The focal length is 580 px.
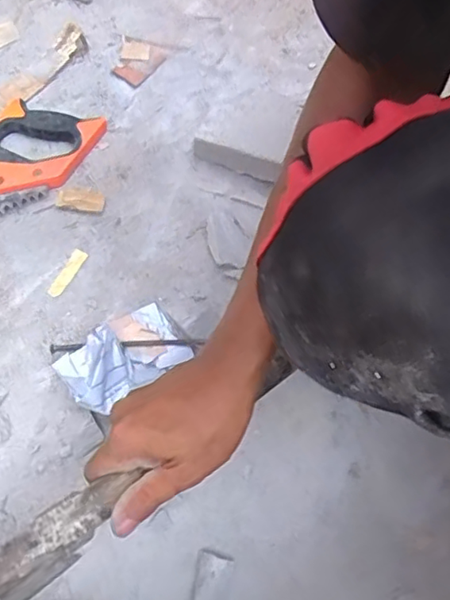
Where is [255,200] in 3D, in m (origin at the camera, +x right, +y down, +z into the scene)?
(0.033, -0.116, 0.670)

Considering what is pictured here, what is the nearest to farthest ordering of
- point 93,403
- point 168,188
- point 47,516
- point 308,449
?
point 47,516, point 93,403, point 308,449, point 168,188

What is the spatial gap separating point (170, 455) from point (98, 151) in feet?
1.31

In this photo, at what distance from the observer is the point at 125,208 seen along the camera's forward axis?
2.116 ft

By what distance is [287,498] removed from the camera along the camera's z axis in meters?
0.57

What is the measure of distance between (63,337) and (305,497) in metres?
0.28

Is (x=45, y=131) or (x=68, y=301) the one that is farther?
(x=45, y=131)

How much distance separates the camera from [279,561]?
0.54m

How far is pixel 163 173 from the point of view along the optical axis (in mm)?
662

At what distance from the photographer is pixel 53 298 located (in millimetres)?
600

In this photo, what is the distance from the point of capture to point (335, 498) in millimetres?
568

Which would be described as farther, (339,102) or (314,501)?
(314,501)

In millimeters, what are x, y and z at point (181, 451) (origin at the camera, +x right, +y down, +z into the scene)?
(-31, 100, 402)

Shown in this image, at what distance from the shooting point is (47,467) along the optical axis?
53.8 cm

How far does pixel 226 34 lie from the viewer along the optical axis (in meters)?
0.76

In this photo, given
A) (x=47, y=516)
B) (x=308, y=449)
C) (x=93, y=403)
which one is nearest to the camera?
(x=47, y=516)

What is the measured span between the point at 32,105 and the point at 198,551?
0.53 meters

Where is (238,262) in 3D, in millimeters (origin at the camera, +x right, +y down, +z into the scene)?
(13, -41, 624)

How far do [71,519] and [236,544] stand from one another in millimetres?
204

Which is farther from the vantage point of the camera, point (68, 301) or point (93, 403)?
point (68, 301)

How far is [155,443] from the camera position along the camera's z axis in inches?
15.89

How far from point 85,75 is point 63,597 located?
0.58m

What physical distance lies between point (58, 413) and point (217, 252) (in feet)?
0.75
